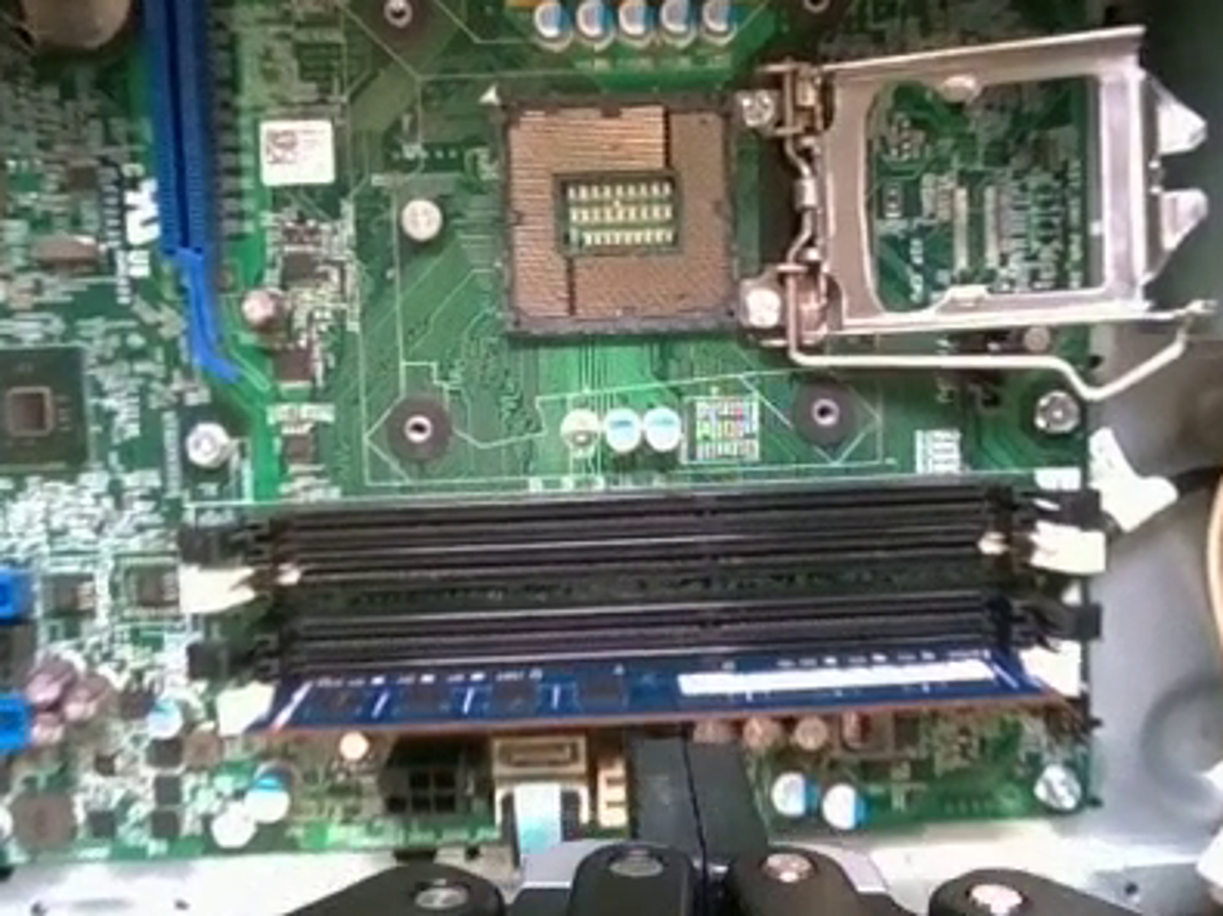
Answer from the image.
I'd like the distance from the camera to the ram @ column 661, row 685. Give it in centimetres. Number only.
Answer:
21.4
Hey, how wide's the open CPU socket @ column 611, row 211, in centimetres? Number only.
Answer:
4.0
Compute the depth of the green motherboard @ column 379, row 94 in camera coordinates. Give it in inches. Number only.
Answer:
8.7
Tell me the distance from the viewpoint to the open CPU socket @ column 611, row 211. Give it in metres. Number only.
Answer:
0.223
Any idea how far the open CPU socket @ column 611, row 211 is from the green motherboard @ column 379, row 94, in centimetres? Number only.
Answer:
4.7
